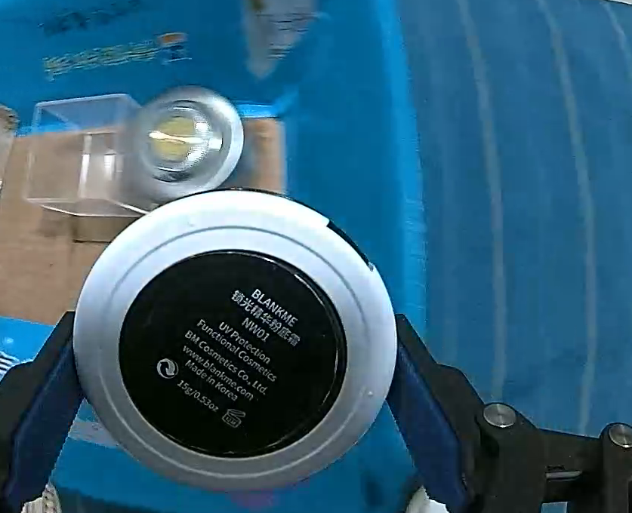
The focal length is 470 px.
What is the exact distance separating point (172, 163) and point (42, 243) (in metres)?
0.14

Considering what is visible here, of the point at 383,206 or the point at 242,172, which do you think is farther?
the point at 242,172

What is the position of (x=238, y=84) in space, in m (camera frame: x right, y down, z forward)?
(-0.045, -0.104, 0.265)

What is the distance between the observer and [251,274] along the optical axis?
0.305 feet

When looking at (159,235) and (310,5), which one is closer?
(159,235)

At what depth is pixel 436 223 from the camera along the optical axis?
0.27 meters

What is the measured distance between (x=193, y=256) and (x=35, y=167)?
0.28 metres

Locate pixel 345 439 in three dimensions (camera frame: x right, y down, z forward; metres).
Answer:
(0.008, 0.041, 0.099)

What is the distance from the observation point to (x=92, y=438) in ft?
0.63

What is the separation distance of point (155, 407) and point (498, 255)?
0.23 metres

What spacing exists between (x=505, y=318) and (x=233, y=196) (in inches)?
8.74

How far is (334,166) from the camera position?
0.738 ft

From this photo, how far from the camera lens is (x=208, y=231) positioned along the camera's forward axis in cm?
9.2

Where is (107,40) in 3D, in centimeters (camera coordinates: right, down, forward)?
(-11.8, -12.4, 22.9)

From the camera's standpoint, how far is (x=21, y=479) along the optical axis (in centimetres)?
6.1

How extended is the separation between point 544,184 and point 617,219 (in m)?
0.06

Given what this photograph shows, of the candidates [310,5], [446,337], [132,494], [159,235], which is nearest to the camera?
[159,235]

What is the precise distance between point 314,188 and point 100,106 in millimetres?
136

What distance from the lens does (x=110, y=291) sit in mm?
91

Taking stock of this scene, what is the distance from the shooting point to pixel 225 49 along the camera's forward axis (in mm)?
240

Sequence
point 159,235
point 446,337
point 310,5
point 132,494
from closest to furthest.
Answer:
point 159,235 < point 132,494 < point 310,5 < point 446,337

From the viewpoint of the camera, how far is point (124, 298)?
0.299 feet

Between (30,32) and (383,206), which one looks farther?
(30,32)
